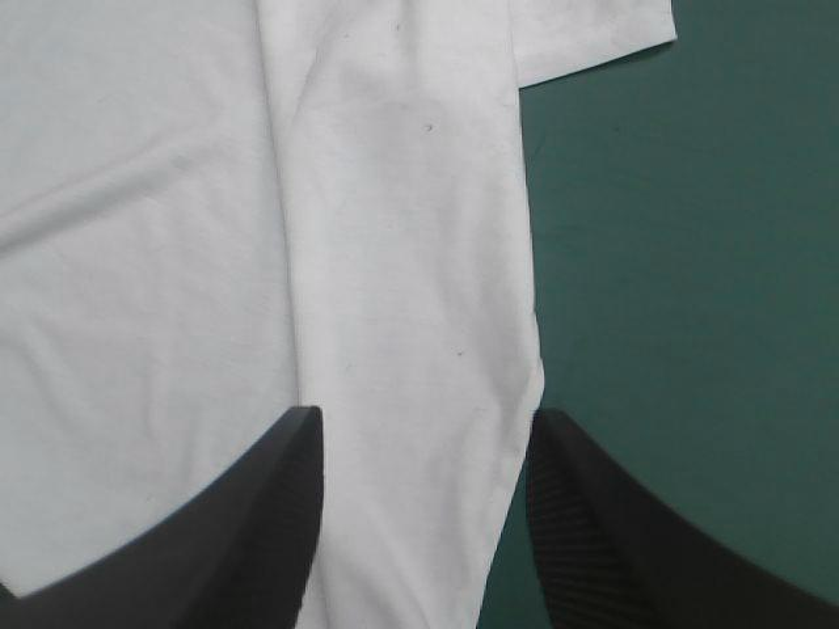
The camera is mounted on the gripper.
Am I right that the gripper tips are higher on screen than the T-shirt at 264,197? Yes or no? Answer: No.
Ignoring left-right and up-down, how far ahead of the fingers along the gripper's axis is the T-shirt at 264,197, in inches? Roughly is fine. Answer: Roughly 8 in ahead of the tips.
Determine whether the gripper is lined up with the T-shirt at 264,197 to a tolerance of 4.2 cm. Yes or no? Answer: No
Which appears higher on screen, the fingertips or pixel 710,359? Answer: Pixel 710,359 is higher in the photo.
